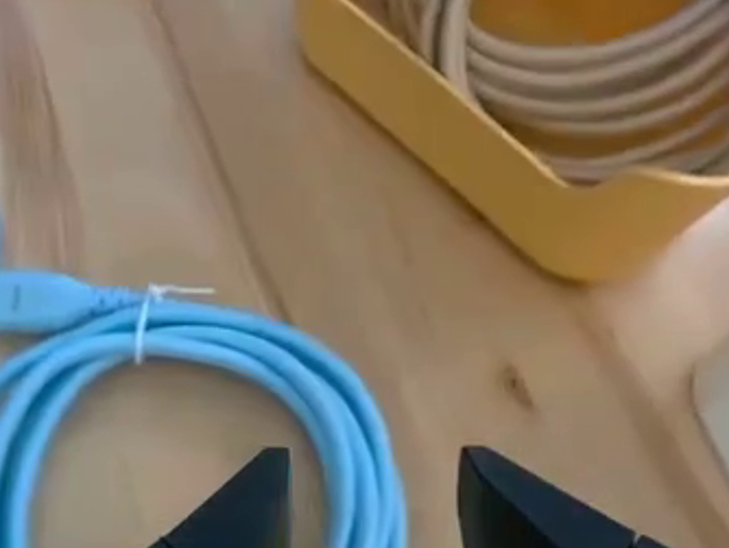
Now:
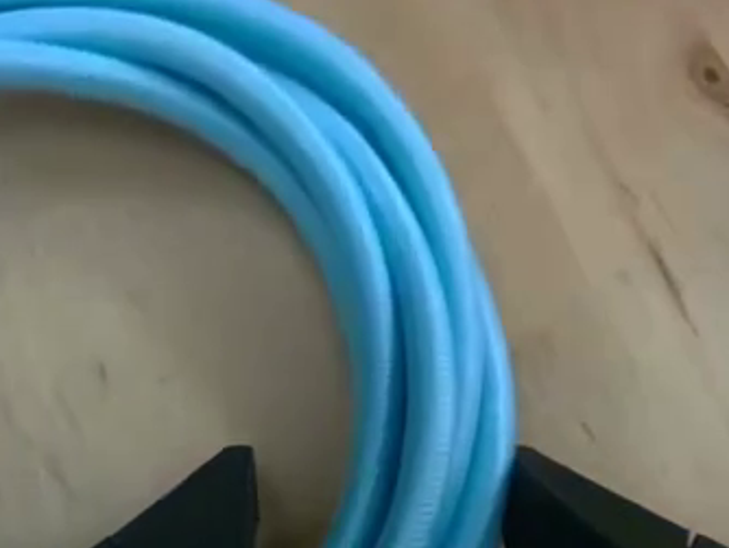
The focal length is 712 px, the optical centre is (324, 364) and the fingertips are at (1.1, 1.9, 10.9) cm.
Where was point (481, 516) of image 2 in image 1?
out of view
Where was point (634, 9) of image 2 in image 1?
[477, 351]
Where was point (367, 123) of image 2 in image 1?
[343, 390]
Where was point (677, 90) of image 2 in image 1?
[497, 391]
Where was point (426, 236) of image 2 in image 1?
[369, 445]
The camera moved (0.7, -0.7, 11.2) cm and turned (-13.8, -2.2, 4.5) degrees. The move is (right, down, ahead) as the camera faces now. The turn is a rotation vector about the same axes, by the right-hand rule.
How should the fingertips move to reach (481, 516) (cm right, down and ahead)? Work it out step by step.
In image 1: out of view, so can't triangulate
Depth ≈ 9.0 cm
Right of the camera = (x − centre x) × depth / focal length = (481 − 324) × 9.0 / 712 = 2.0 cm
Down from the camera = (y − centre y) × depth / focal length = (516 − 364) × 9.0 / 712 = 1.9 cm
Offset = (right, down, depth) − fingertips = (2.0, 1.9, 9.0) − (1.1, 1.9, 10.9) = (0.9, 0.0, -1.9) cm
Would the fingertips close on that exact spot? yes
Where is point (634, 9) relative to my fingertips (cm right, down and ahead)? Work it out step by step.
In image 1: (477, 351)
Lens distortion: small
With the camera's turn undone = (477, 351) rotated by (13.8, 2.2, -4.5) degrees = (504, 161)
Shift in y = 161 − 9 = 152 px
Pixels from centre = 161 − 364 = -203 px
Depth = (focal length × move down − pixels from centre × move ahead) / shift = (712 × (-0.7) − (-203) × 11.2) / 152 = (-498.4 − (-2273.6)) / 152 = 1775.2 / 152 = 11.7 cm
Right of the camera = (x − centre x) × depth / focal length = (634 − 324) × 11.7 / 712 = 5.1 cm
Down from the camera = (y − centre y) × depth / focal length = (9 − 364) × 11.7 / 712 = -5.8 cm
Offset = (right, down, depth) − fingertips = (5.1, -5.8, 11.7) − (1.1, 1.9, 10.9) = (4.0, -7.7, 0.8) cm
Would the fingertips close on that exact spot? no
